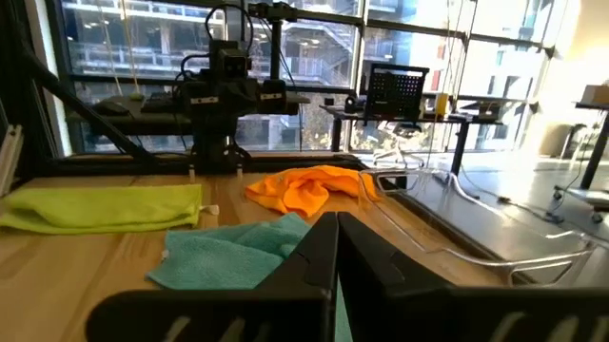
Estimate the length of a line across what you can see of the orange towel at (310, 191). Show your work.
Physical size ≈ 22.6 cm
Endpoints: (249, 198), (358, 187)
Size in pixels = √((358 − 249)² + (198 − 187)²) = 110 px
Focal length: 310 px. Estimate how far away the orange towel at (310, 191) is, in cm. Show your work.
Depth = focal length × physical size / size in pixels = 310 × 22.6 / 110 = 63.7 cm
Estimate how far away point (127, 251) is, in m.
0.401
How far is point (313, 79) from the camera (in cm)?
334.0
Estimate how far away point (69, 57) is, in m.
2.554
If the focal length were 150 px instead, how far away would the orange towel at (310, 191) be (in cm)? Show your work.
Depth = focal length × physical size / size in pixels = 150 × 22.6 / 110 = 30.8 cm
